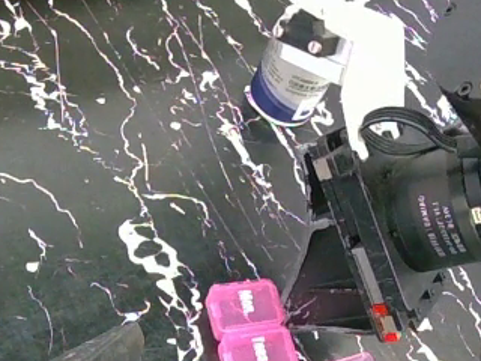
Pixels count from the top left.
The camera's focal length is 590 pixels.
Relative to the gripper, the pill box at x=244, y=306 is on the left.
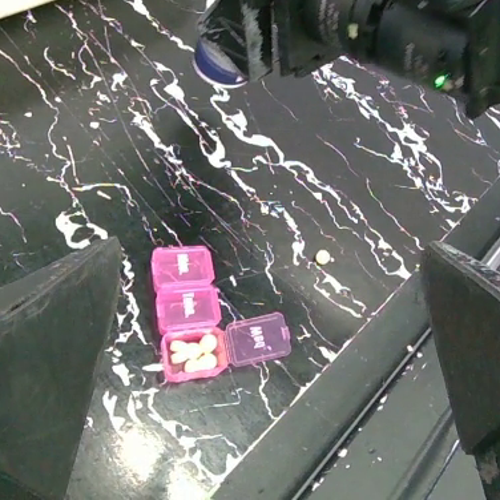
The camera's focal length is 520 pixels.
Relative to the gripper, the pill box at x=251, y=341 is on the left.
